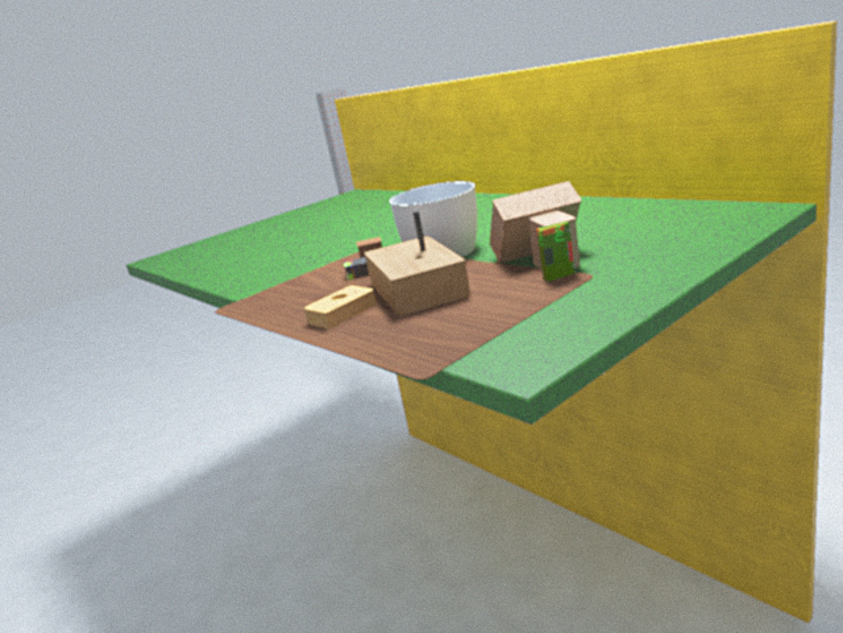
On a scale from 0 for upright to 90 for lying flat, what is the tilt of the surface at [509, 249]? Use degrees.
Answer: 33 deg.
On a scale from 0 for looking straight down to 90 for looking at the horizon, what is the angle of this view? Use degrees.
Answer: 69 deg.
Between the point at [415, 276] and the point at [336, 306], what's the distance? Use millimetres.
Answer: 115 mm.
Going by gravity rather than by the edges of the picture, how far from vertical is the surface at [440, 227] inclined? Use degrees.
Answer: 5 deg.
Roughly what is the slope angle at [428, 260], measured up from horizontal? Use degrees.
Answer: 0 deg.
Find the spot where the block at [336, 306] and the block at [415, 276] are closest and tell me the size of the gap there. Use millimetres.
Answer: 15 mm.
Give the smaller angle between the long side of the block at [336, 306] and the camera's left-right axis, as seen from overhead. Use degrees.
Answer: 46 deg.
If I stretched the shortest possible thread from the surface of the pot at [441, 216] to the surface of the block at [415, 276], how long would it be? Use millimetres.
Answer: 10 mm.
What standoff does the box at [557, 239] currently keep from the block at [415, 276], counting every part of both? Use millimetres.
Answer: 101 mm.
